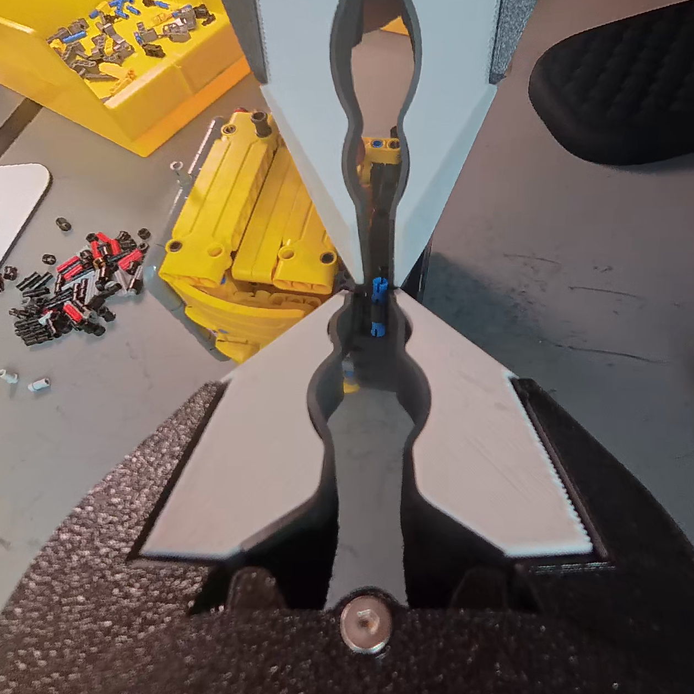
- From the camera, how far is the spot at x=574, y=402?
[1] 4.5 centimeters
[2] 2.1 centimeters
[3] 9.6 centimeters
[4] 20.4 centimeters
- [4]
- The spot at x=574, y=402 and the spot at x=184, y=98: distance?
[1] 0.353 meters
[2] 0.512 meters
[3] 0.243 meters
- [1]
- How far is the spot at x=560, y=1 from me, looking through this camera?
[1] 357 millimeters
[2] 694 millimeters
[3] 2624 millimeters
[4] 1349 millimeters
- [1]
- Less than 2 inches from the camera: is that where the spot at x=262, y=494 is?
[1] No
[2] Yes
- [1]
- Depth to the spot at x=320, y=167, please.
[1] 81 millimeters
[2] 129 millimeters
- [2]
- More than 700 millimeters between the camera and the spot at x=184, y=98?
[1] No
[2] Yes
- [1]
